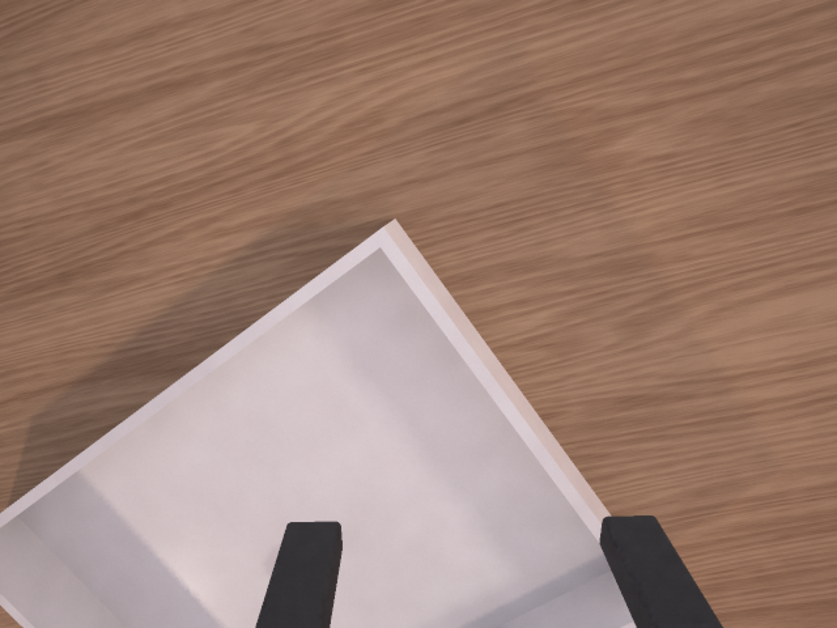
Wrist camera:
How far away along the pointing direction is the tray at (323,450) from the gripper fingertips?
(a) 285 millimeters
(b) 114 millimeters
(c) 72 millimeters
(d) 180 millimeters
d
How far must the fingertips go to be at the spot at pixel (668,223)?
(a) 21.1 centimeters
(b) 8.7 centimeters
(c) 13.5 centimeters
a
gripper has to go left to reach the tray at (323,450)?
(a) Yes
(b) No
a
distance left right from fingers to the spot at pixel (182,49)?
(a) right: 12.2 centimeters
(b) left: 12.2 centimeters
b
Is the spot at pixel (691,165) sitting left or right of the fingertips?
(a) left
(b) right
b
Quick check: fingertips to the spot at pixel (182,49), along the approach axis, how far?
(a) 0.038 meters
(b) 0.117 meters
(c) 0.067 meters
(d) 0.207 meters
d
